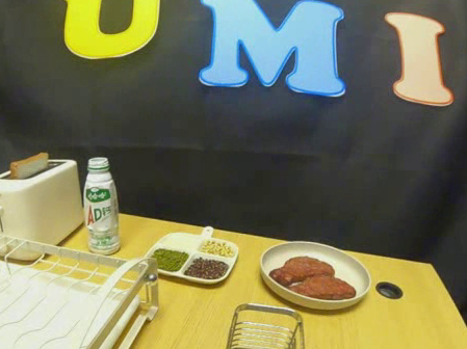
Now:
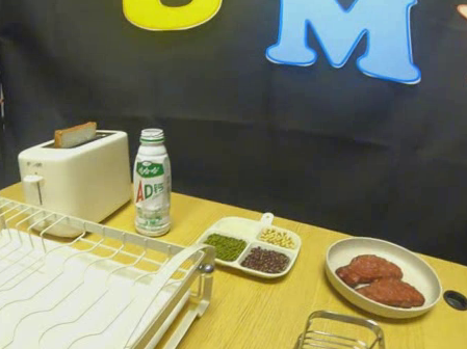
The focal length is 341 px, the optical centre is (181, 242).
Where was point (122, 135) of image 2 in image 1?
[71, 164]
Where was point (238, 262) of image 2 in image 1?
[182, 271]
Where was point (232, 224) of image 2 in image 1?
[176, 239]
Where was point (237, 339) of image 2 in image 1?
[184, 337]
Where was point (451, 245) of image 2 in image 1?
[383, 241]
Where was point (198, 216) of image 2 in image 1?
[144, 234]
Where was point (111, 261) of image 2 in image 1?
[68, 277]
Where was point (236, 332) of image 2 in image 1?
[183, 331]
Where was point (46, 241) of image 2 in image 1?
[9, 264]
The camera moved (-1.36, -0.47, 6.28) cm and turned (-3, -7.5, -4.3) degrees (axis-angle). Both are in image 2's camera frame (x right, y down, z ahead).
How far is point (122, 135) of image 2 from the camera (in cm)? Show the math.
In image 1: (71, 164)
Lens distortion: too large to triangulate
Depth ≈ 57.5 cm
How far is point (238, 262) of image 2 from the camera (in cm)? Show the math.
In image 1: (182, 271)
Lens distortion: too large to triangulate
Depth ≈ 47.6 cm
